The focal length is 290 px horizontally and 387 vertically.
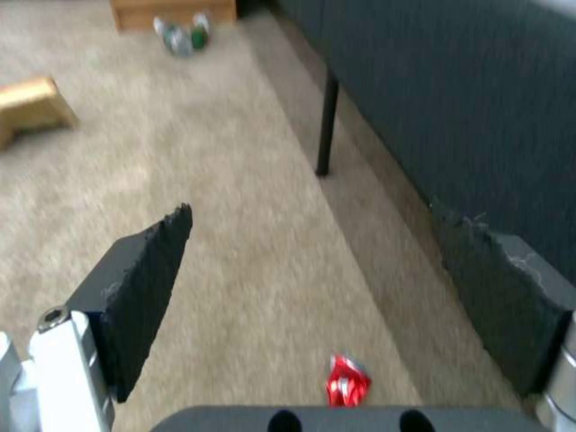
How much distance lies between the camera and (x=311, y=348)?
39.8 centimetres

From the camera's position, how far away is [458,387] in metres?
0.383

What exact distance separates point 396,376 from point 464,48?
300mm

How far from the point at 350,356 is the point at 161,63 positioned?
788mm

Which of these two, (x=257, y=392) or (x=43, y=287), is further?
(x=43, y=287)

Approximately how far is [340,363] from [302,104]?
539 millimetres

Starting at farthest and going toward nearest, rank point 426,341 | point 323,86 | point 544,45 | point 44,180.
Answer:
point 323,86
point 44,180
point 426,341
point 544,45

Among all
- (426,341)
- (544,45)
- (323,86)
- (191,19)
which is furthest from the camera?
(191,19)

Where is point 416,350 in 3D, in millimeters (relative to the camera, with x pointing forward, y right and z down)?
(407, 176, 141)

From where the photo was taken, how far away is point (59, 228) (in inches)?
19.15

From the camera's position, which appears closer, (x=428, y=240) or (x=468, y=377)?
(x=468, y=377)

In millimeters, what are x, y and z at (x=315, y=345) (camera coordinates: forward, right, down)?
(402, 35, 134)

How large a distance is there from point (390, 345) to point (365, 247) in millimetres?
136

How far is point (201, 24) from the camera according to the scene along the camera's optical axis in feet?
2.947

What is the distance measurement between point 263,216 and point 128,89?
494mm

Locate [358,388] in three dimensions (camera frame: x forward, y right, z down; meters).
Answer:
(0.329, 0.077, 0.146)

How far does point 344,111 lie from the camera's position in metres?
0.733

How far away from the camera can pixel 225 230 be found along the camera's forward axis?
50.6cm

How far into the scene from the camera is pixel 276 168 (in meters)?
0.604

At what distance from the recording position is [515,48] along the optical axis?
8.75 inches

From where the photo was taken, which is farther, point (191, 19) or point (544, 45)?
point (191, 19)

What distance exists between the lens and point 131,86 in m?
0.755

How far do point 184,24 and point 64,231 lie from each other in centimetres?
71.6
